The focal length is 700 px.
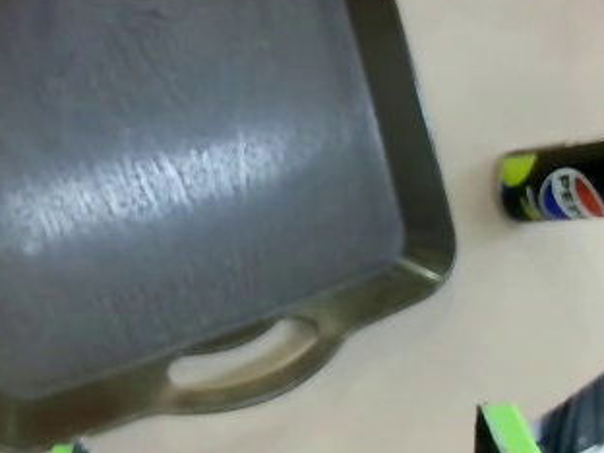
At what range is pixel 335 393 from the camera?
41.1 centimetres

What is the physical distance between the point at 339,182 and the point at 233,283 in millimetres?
89

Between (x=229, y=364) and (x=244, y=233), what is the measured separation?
7.3 centimetres

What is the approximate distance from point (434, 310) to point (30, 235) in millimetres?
255

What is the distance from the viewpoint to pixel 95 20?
34.0cm

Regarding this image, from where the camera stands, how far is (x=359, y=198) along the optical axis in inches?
16.47

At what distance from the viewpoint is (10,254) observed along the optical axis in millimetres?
319

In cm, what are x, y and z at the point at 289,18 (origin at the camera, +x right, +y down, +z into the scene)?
(-0.6, -12.1, 39.7)

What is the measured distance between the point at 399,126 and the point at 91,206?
18.8cm

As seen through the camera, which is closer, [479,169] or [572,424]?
[479,169]

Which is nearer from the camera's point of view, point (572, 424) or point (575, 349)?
point (575, 349)

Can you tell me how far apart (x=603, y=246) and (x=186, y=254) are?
348mm

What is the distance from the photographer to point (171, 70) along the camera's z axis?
36.1 cm

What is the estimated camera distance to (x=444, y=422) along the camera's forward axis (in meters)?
0.449

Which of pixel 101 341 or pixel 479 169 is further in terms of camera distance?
pixel 479 169

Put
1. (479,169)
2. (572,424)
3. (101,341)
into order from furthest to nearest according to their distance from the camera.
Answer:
1. (572,424)
2. (479,169)
3. (101,341)

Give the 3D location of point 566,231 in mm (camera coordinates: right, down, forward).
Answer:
(202, 6, 512)

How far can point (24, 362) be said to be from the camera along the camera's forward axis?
322 mm

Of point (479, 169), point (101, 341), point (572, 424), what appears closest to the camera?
point (101, 341)

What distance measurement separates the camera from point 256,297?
384mm

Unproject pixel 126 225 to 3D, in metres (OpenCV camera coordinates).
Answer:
(-0.089, 0.000, 0.348)

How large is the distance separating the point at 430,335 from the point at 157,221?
194 millimetres

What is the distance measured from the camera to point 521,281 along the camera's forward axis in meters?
0.486
